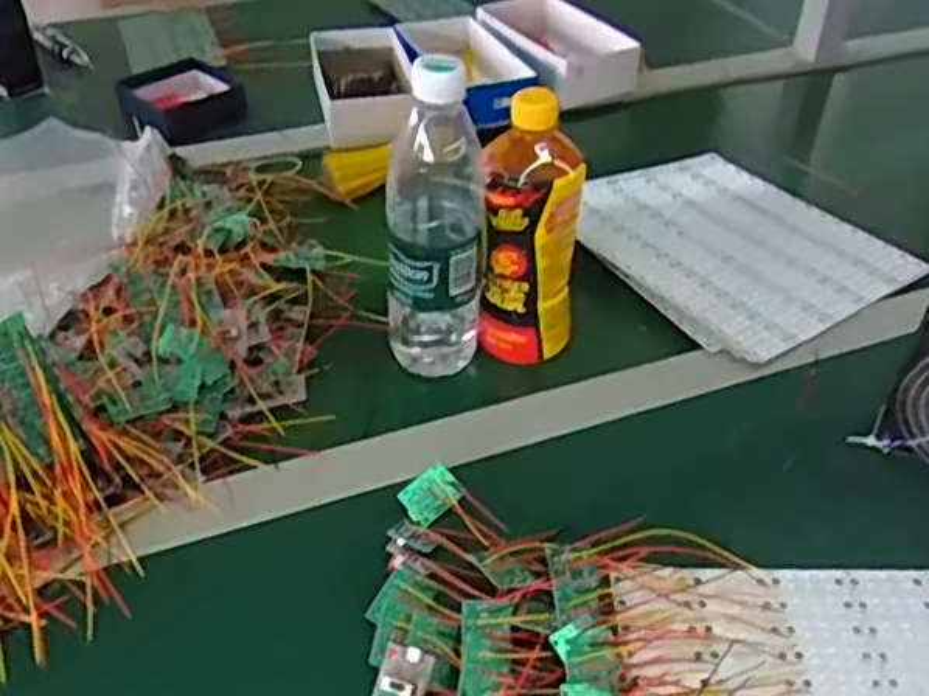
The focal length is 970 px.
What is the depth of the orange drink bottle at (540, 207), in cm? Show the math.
Edge pixels: (536, 85), (531, 365)
Physical span ≈ 19.3 cm
Apparent span = √((536 − 531)² + (365 − 85)²) = 280 px
Depth = focal length × physical span ÷ apparent span = 970 × 19.3 ÷ 280 = 66.9 cm
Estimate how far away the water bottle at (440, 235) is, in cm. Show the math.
Edge pixels: (434, 54), (434, 377)
Physical span ≈ 21.4 cm
Apparent span = 377 − 54 = 323 px
Depth = focal length × physical span ÷ apparent span = 970 × 21.4 ÷ 323 = 64.3 cm
